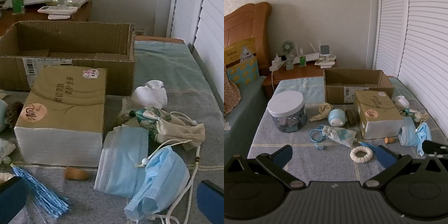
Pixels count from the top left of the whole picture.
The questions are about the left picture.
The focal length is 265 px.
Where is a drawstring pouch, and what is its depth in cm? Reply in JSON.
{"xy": [175, 128], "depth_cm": 29.8}
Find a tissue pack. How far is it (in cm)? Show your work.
Location: (61, 120)
Edge pixels: (21, 109), (104, 116)
Span in the image = sqrt((104 - 21)^2 + (116 - 109)^2) = 83 px
Real span: about 9.4 cm
Depth = focal length * real span / span in the image = 265 * 9.4 / 83 = 30.0 cm
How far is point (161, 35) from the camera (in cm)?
110.0
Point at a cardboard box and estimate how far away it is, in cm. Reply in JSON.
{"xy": [65, 61], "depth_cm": 37.0}
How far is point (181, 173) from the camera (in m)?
0.261
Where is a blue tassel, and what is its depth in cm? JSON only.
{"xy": [42, 189], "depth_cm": 27.4}
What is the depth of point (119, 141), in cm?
29.2
